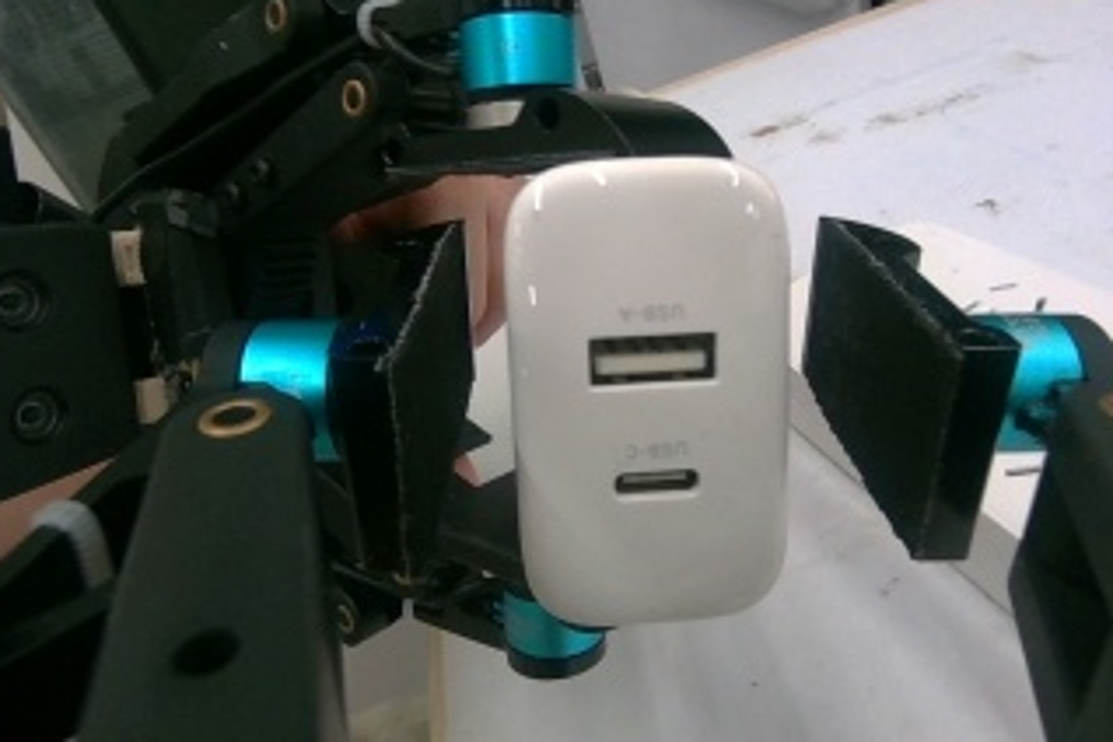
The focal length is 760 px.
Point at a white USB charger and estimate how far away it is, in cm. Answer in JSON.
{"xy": [645, 467], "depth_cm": 7.3}
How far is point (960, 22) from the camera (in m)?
0.530
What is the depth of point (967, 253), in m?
0.255
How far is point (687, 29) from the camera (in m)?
1.870
